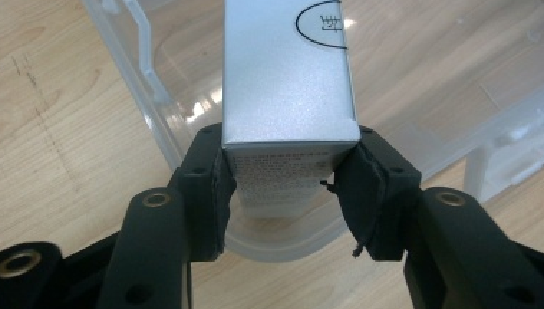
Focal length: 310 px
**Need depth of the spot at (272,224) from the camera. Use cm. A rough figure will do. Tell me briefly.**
Approximately 22 centimetres.

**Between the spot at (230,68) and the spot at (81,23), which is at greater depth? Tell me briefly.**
The spot at (81,23).

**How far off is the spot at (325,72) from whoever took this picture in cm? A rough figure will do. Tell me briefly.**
About 10 centimetres.

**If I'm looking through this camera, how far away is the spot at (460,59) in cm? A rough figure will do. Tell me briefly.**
Around 25 centimetres.

